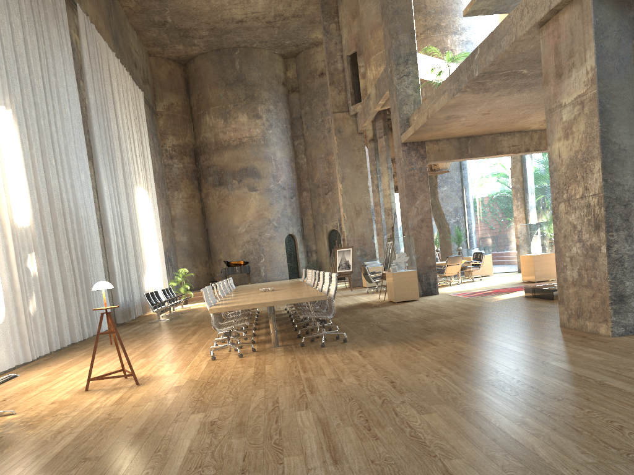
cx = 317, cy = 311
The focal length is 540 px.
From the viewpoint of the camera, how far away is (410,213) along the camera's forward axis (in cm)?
1363

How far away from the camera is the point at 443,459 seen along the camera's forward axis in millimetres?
3245

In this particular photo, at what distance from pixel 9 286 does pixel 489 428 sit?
8.09 meters

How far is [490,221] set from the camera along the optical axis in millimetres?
34942

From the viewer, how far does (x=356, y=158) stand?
20.3 m

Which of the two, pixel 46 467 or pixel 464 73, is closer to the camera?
pixel 46 467

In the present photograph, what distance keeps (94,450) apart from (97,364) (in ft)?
15.4

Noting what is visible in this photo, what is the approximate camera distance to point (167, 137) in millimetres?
26180

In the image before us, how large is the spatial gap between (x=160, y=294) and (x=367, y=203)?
8604mm

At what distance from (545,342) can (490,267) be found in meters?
12.7

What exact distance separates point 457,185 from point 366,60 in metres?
5.61

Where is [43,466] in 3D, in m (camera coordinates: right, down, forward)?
(-1.97, 1.13, 3.93)

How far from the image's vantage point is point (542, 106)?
11.2 m

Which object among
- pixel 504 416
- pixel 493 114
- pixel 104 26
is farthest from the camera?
pixel 104 26

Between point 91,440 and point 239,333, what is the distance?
6026 millimetres

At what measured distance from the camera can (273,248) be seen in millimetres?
26833

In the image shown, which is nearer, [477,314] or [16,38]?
[477,314]

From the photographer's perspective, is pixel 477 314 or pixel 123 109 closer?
pixel 477 314

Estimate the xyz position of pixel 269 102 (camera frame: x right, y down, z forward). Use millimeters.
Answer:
(-2336, -10168, 26489)

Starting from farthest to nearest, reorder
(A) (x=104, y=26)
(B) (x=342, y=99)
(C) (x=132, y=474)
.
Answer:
(B) (x=342, y=99) → (A) (x=104, y=26) → (C) (x=132, y=474)

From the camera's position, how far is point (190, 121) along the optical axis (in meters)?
27.4

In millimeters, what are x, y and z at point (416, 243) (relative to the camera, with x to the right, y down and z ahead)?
(2505, -1707, 13716)

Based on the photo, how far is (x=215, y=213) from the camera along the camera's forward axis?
27020 millimetres
